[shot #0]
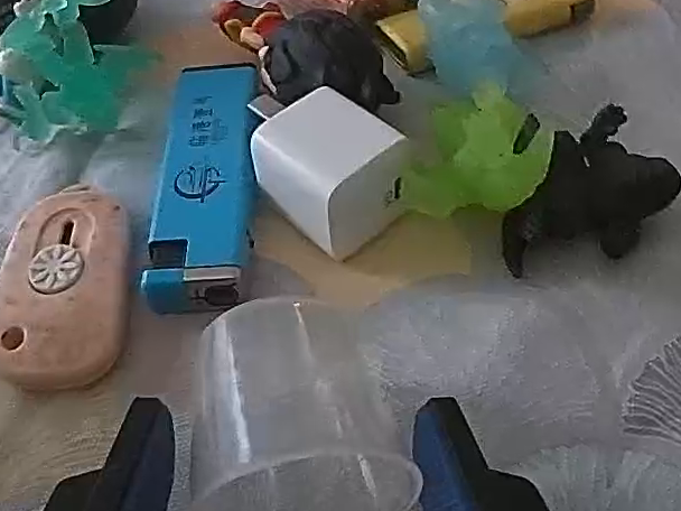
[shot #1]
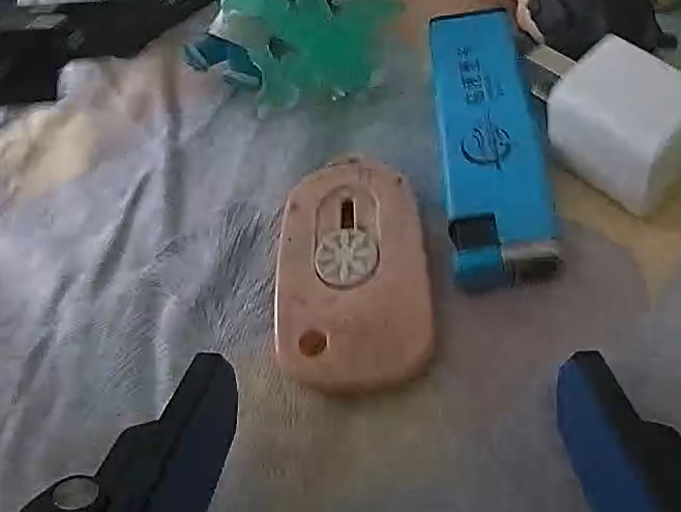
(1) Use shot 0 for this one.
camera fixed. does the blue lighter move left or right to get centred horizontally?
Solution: right
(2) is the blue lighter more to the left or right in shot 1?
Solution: right
